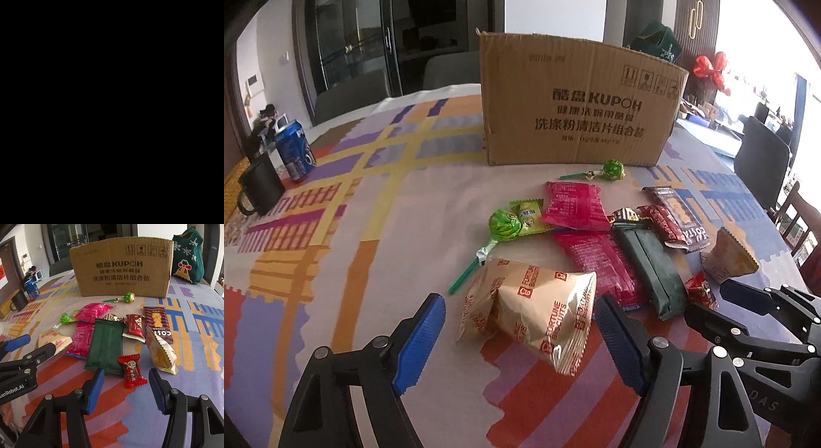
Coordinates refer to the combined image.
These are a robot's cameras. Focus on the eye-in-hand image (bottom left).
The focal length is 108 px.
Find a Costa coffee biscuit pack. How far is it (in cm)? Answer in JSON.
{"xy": [158, 322], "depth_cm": 18.2}
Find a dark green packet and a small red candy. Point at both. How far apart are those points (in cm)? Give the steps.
Dark green packet: pixel (105, 345), depth: about 15.3 cm
Small red candy: pixel (131, 371), depth: about 12.6 cm
Gap in the image plane: about 4.7 cm
Depth gap = 15.3 - 12.6 = 2.7 cm
Total distance = sqrt(gap in the image plane^2 + depth gap^2) = sqrt(4.7^2 + 2.7^2) = 5.4 cm
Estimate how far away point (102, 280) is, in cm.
22.5
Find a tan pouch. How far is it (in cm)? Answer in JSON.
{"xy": [161, 354], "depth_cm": 10.0}
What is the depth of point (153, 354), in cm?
11.3
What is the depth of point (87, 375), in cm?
14.1
